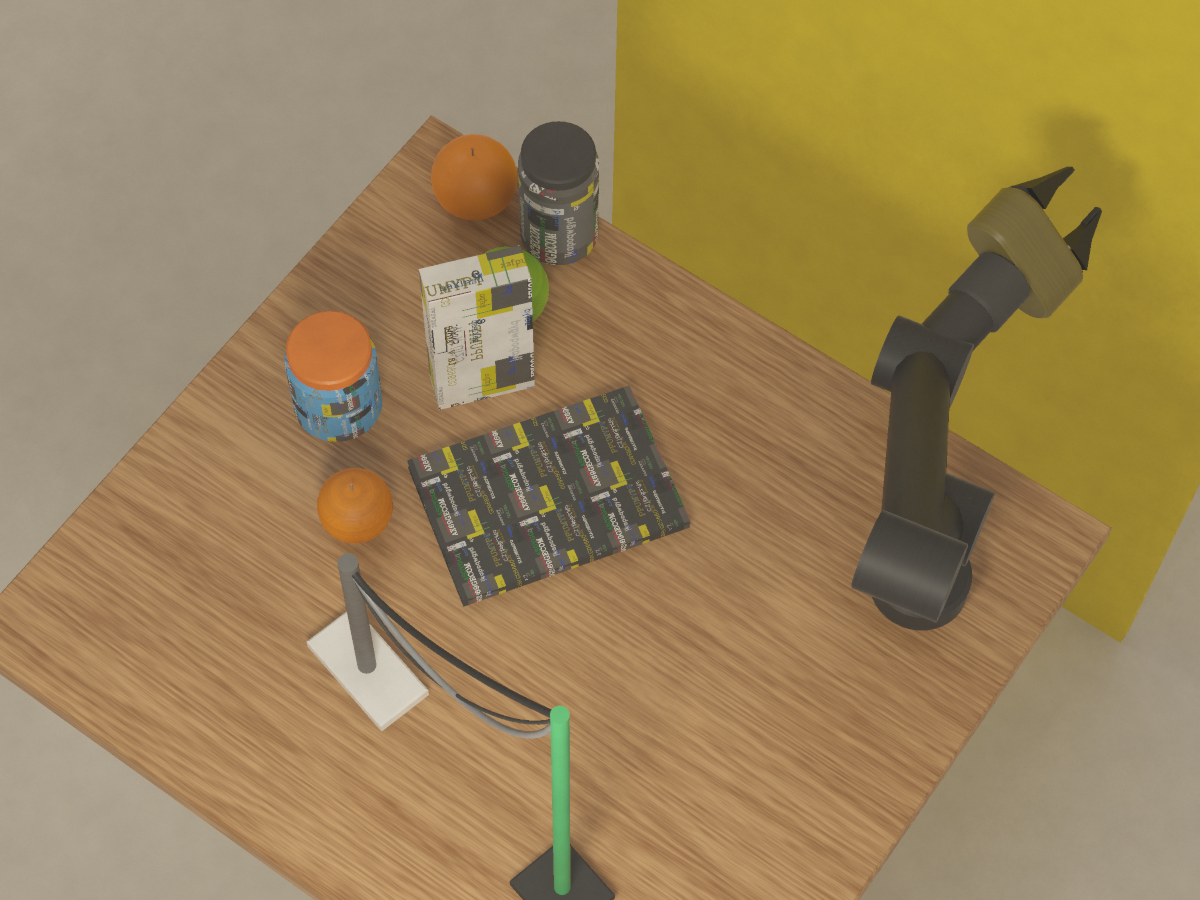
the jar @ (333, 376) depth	7.4 feet
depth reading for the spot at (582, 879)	7.0 feet
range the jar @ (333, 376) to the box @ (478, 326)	0.4 feet
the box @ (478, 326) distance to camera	7.3 feet
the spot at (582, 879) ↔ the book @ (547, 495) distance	1.2 feet
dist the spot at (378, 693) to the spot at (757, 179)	3.1 feet
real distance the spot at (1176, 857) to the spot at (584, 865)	3.9 feet
